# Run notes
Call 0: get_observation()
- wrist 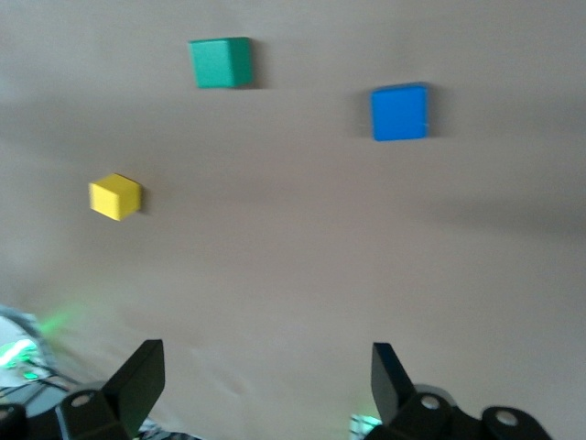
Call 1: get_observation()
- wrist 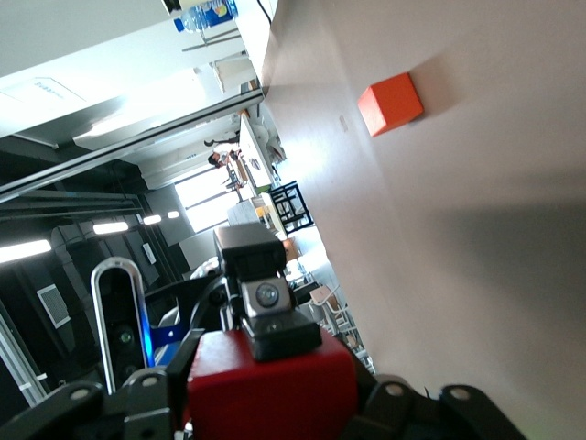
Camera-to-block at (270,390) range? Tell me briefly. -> Somewhere near 11.1 cm.
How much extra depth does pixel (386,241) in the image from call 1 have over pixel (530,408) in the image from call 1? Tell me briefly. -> I'd say 23.7 cm.
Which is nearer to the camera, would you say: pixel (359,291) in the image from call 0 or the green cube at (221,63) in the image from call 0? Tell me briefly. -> the green cube at (221,63) in the image from call 0
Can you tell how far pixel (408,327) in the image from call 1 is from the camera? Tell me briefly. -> Around 74.2 cm.
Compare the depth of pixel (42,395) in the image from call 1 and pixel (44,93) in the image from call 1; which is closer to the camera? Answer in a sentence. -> The nearer one is pixel (42,395) in the image from call 1.
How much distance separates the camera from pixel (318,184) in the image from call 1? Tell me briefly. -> Roughly 99.7 cm from the viewpoint.
